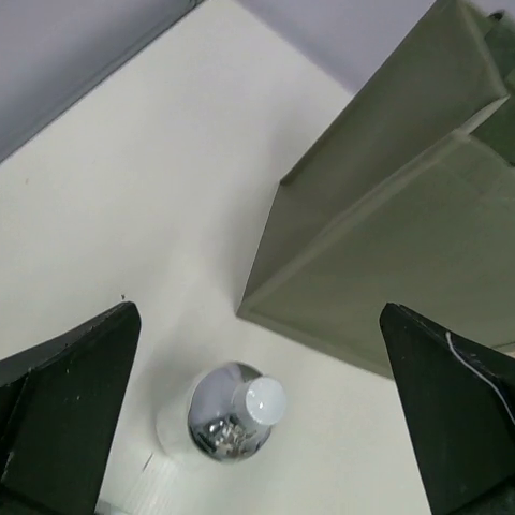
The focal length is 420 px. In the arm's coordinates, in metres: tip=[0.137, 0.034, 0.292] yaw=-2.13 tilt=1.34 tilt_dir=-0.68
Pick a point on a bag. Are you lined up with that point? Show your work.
Bag: pixel (450, 195)
Spot straight below the gripper: (131, 403)
Gap right in the image ≈ 0.147 m
Gap up in the image ≈ 0.112 m
Image right, in the arm's axes = (cos(yaw), sin(yaw)) = (cos(-2.13), sin(-2.13)) = (-0.531, -0.848)
Image up, in the arm's axes = (-sin(yaw), cos(yaw)) = (0.848, -0.531)
Move = gap right × image right + gap up × image up = 0.147 × (-0.531, -0.848) + 0.112 × (0.848, -0.531) = (0.017, -0.184) m
Target = tip + move = (0.137, 0.034) + (0.017, -0.184) = (0.154, -0.150) m
Distance to move = √(0.017² + (-0.184)²) = 0.185 m
Lined up (within 0.02 m)? 0.185 ≥ 0.02, so no
